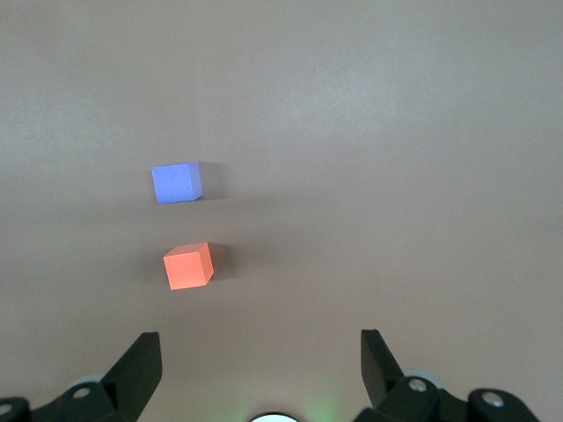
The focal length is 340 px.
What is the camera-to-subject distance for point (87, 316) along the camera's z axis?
2.155 ft

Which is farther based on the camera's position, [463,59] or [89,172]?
[89,172]

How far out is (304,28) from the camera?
1.785 ft

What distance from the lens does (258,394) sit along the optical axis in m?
0.687

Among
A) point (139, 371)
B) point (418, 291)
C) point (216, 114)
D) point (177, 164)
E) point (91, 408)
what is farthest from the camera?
point (418, 291)

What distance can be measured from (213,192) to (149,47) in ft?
0.849

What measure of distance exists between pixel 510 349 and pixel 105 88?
886 millimetres

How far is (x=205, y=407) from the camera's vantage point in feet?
2.281

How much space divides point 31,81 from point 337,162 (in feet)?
1.756

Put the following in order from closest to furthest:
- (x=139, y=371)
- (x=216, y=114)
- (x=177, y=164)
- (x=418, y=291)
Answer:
(x=139, y=371) < (x=177, y=164) < (x=216, y=114) < (x=418, y=291)

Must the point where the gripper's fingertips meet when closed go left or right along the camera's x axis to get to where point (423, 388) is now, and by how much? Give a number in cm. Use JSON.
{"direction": "right", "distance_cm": 5.3}

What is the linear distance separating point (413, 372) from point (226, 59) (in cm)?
67.0

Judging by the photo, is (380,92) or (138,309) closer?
(380,92)

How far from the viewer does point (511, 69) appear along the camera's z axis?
21.68 inches

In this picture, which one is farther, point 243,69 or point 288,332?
point 288,332

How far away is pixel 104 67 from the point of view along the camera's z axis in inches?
22.12

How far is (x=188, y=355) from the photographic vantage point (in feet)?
2.203

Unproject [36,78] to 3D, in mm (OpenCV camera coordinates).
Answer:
(-416, -225, 567)

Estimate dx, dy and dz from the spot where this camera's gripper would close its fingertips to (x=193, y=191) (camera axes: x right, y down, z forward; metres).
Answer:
(-0.134, -0.094, 0.386)

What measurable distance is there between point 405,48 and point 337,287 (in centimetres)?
42.7

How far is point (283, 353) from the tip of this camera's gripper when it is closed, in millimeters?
548

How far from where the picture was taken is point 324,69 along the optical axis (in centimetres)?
55.6

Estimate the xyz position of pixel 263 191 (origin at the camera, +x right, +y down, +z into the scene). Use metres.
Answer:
(-0.036, -0.037, 0.600)

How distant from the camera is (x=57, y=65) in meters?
0.562

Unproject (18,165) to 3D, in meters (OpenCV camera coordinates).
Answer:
(-0.469, -0.083, 0.597)

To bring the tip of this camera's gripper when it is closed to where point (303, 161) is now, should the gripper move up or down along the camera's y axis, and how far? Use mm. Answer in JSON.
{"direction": "up", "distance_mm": 148}

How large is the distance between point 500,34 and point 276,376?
725 mm
